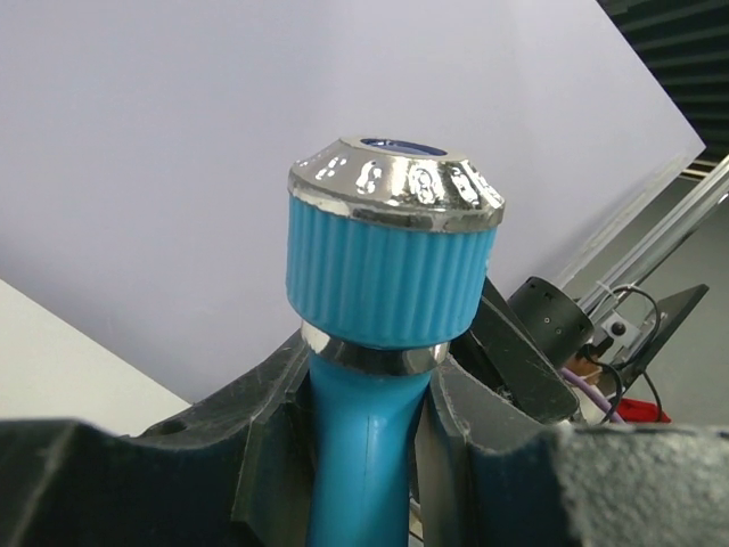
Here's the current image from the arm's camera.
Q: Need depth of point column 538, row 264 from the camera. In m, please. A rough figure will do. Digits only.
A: 0.85
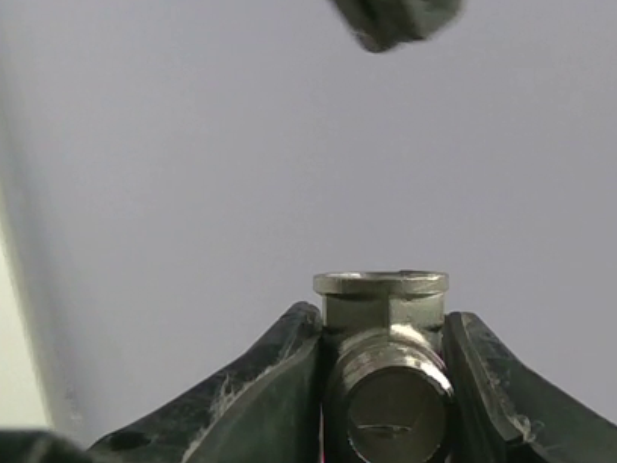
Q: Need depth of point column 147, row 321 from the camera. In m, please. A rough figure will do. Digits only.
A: 0.73
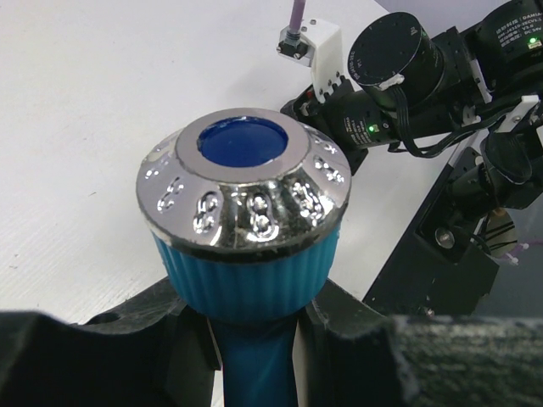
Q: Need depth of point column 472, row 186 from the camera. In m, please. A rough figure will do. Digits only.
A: 0.48
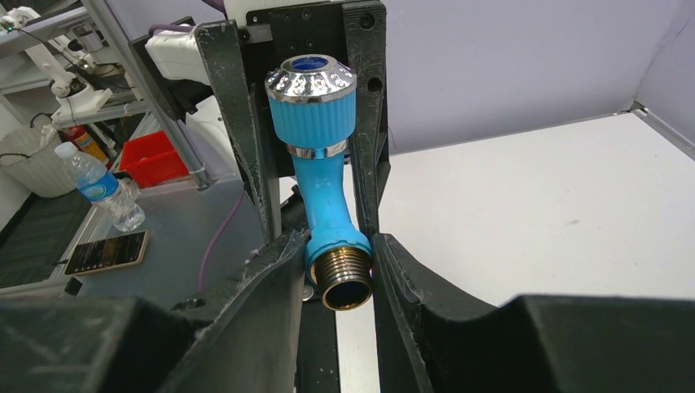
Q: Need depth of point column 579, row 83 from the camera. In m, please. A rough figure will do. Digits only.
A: 0.77
